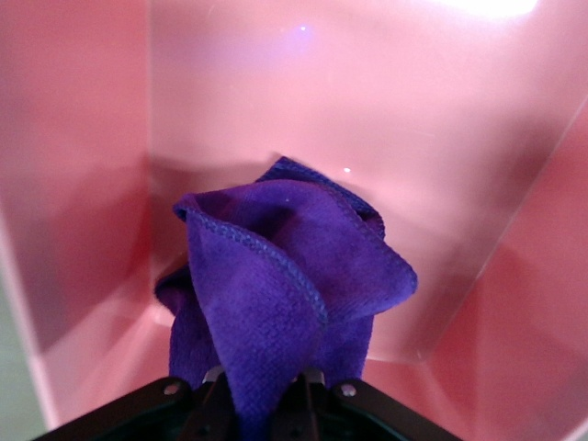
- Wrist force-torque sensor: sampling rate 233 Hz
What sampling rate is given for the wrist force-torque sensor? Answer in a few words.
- 233 Hz
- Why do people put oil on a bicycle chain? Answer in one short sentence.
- Oil reduces friction and wear and helps keep rust away.
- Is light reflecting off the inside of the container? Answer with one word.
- Yes
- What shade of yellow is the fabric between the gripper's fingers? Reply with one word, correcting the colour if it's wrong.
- Purple
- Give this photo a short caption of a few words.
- Gripper holding cloth in pink bin
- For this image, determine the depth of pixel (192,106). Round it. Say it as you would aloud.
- Nineteen centimetres.
